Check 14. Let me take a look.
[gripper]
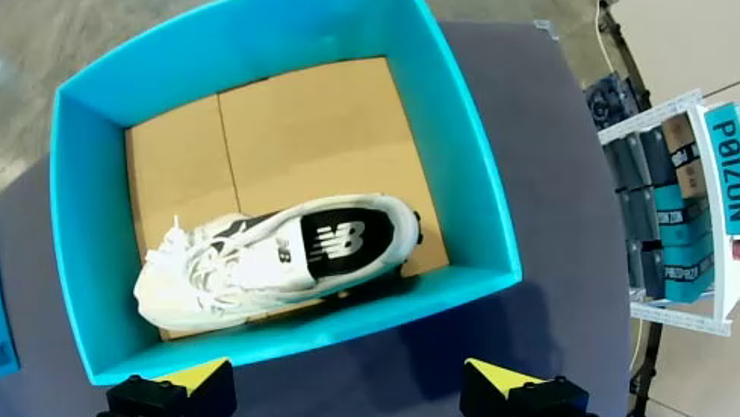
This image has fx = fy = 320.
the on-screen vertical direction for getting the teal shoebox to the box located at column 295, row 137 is down
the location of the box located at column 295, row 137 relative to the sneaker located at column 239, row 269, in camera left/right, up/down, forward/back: 0.026 meters right, 0.141 meters up and 0.099 meters forward
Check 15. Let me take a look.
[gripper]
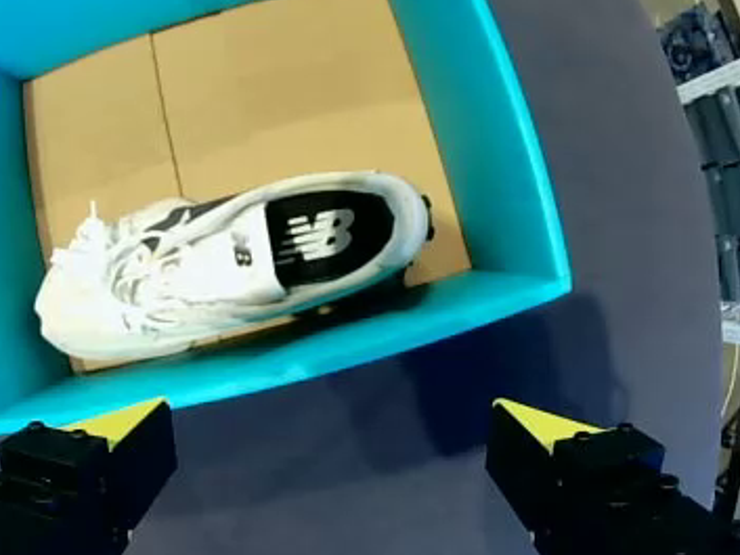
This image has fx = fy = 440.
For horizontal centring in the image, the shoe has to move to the right.
